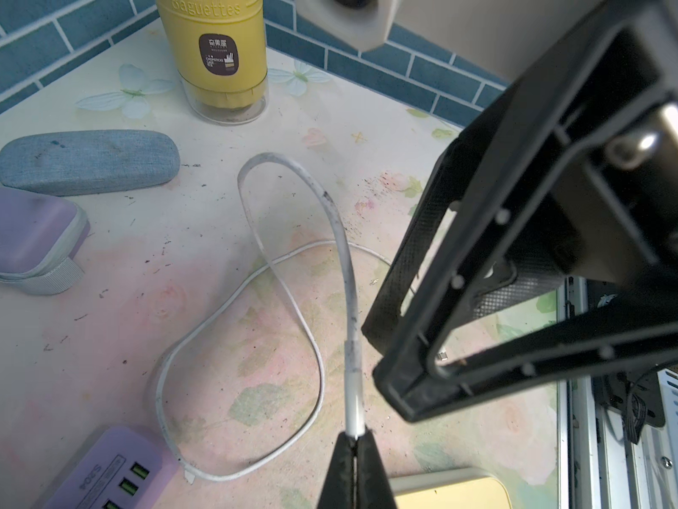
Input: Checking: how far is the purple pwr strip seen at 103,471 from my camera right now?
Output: 19.1 centimeters
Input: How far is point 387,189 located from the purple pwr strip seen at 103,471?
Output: 36.5 centimeters
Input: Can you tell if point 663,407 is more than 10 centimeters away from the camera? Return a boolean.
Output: True
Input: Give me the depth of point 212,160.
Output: 36.6 centimeters
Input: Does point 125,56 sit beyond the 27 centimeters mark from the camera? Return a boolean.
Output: True
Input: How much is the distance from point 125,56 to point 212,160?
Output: 22.5 centimeters
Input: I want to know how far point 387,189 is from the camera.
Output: 38.3 centimeters
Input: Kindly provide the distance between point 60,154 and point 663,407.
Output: 67.2 centimeters
